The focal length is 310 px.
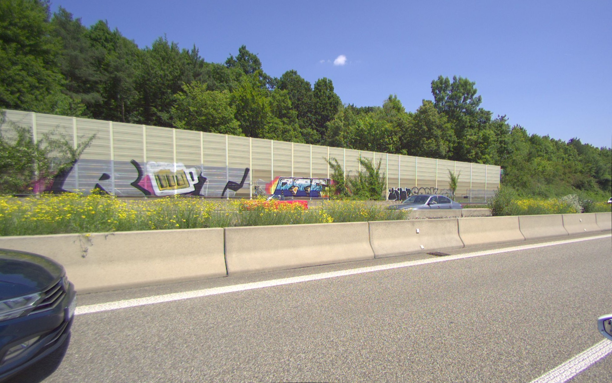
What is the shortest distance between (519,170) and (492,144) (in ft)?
51.3

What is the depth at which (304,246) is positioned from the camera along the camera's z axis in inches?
263

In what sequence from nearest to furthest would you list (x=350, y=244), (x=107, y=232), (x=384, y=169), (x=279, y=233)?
(x=107, y=232) → (x=279, y=233) → (x=350, y=244) → (x=384, y=169)

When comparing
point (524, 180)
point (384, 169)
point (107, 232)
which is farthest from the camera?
point (524, 180)

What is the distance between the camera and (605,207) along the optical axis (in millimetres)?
17797

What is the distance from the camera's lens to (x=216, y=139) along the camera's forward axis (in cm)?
2528

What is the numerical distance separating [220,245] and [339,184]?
86.3ft

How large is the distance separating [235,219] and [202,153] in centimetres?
1921

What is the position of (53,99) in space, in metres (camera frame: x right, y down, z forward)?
(-17.39, -6.15, 21.38)

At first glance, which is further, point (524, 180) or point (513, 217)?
point (524, 180)

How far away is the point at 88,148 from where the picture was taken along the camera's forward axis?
20.9 meters

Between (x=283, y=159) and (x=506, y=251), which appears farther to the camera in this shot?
(x=283, y=159)

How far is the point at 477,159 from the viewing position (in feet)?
163

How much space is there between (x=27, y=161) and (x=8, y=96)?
4.02 metres

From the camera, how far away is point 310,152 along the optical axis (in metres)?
30.0

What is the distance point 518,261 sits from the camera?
7018 mm

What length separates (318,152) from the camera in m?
30.4

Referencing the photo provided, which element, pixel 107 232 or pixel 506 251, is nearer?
pixel 107 232

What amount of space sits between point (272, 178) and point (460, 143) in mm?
32687

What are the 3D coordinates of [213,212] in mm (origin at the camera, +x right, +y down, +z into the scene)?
(-2095, 398, 6948)

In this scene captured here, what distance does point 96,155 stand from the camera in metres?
21.1

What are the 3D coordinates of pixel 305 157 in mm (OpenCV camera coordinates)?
(-305, -3290, 29658)

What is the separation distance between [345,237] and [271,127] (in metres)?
32.7
